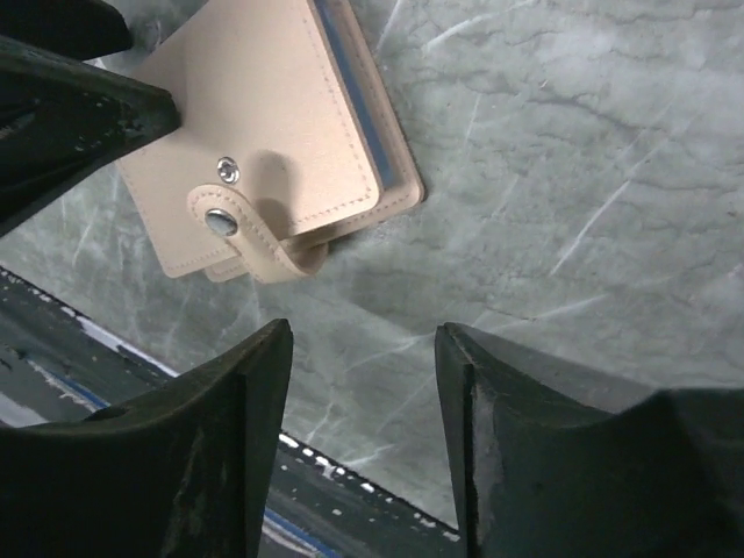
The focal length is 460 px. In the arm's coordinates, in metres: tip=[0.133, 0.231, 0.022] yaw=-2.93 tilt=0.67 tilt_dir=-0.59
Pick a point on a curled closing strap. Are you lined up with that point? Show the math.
Curled closing strap: at (250, 233)
Going straight down, the gripper lands at: (389, 311)
Error right in the picture ≈ -0.028 m
Error up in the picture ≈ 0.034 m
Picture right, in the arm's axes = (cos(yaw), sin(yaw)) = (cos(-2.93), sin(-2.93)) = (-0.978, -0.210)
Picture up, in the arm's axes = (-sin(yaw), cos(yaw)) = (0.210, -0.978)
Move = error right · picture right + error up · picture up = -0.028 · (-0.978, -0.210) + 0.034 · (0.210, -0.978) = (0.035, -0.027) m
Goal = tip + move = (0.133, 0.231) + (0.035, -0.027) = (0.168, 0.204) m
Distance to move = √(0.035² + (-0.027)²) = 0.044 m
Lined up (within 0.02 m)? 0.044 ≥ 0.02, so no
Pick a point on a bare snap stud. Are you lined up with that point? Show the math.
Bare snap stud: at (229, 171)
Going straight down, the gripper lands at: (389, 311)
Error right in the picture ≈ -0.047 m
Error up in the picture ≈ 0.047 m
Picture right, in the arm's axes = (cos(yaw), sin(yaw)) = (cos(-2.93), sin(-2.93)) = (-0.978, -0.210)
Picture up, in the arm's axes = (-sin(yaw), cos(yaw)) = (0.210, -0.978)
Move = error right · picture right + error up · picture up = -0.047 · (-0.978, -0.210) + 0.047 · (0.210, -0.978) = (0.056, -0.036) m
Goal = tip + move = (0.133, 0.231) + (0.056, -0.036) = (0.189, 0.195) m
Distance to move = √(0.056² + (-0.036)²) = 0.067 m
Lined up (within 0.02 m)? 0.067 ≥ 0.02, so no
